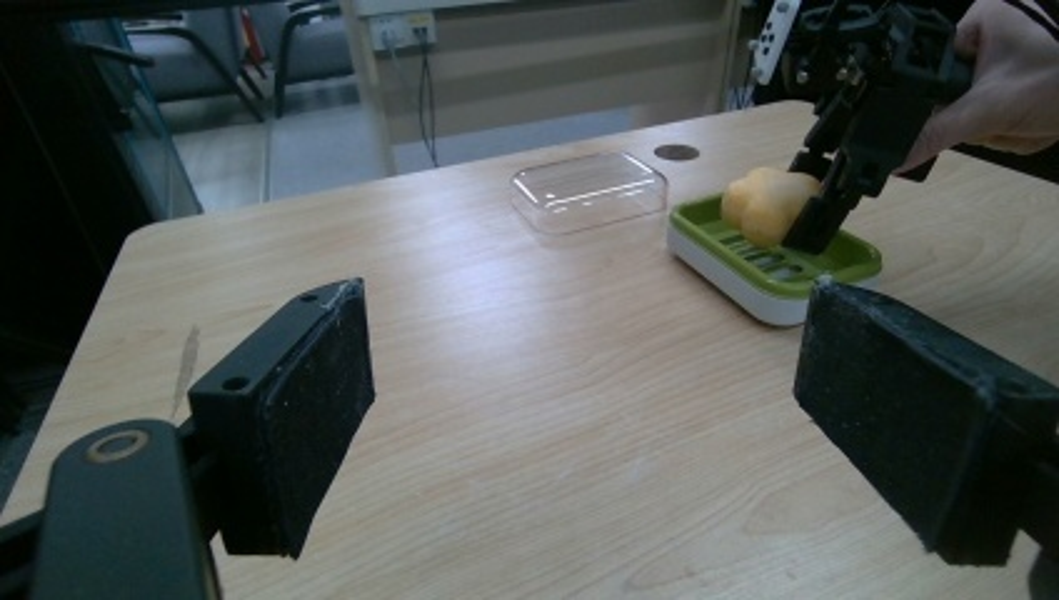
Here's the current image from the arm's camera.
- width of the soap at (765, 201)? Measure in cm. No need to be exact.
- 4 centimeters
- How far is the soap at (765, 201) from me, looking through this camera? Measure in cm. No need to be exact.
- 35 centimeters
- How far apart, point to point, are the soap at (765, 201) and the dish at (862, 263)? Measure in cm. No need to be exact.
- 7 centimeters
